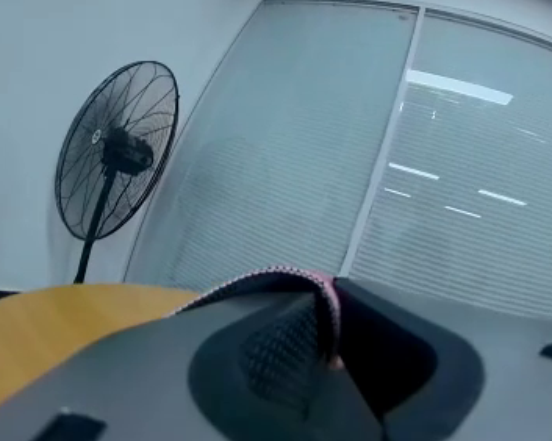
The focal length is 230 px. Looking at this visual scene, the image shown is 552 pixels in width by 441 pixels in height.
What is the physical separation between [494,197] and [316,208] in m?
0.69

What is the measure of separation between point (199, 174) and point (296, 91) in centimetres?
61.6

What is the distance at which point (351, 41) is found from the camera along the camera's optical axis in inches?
35.96

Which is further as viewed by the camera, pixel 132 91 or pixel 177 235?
pixel 177 235

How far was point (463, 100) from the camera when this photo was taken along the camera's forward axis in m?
0.69

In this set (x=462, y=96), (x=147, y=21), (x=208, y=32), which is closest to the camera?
(x=462, y=96)

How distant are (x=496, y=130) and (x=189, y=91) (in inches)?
60.40

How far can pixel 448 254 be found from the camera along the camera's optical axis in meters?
0.70

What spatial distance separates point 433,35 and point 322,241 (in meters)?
1.13

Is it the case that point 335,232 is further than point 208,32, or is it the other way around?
point 208,32

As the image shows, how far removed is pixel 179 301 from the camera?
0.64 meters

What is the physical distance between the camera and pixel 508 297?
598 mm

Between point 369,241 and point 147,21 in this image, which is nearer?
point 369,241

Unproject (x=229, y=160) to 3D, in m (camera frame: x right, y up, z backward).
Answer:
(-0.224, 0.274, -1.084)

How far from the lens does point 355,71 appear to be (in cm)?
89.4

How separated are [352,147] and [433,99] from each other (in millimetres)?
418

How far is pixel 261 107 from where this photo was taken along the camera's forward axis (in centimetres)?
105.3

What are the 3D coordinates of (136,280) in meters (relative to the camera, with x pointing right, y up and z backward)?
(-0.734, -0.334, -1.221)

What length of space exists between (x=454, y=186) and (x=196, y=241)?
1105 mm

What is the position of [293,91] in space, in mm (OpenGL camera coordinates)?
(65, 603, -1001)

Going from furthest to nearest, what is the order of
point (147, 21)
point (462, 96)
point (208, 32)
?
1. point (208, 32)
2. point (147, 21)
3. point (462, 96)

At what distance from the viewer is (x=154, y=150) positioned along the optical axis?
0.96 m

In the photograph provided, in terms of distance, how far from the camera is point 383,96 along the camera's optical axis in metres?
0.84
